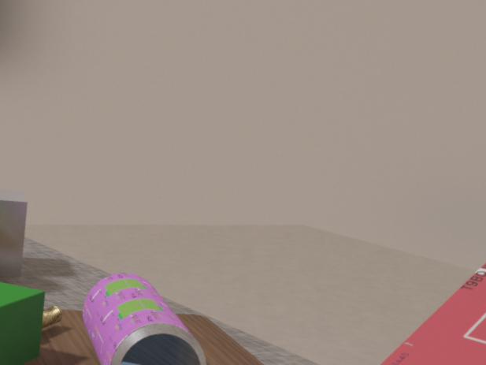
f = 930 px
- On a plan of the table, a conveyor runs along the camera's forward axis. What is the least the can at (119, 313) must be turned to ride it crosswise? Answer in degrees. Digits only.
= 74
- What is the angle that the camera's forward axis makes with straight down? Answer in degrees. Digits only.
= 85
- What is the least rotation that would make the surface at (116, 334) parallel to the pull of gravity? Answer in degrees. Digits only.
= 35
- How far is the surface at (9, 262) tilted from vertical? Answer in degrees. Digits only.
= 0
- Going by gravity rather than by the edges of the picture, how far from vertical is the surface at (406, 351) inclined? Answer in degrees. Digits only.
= 66
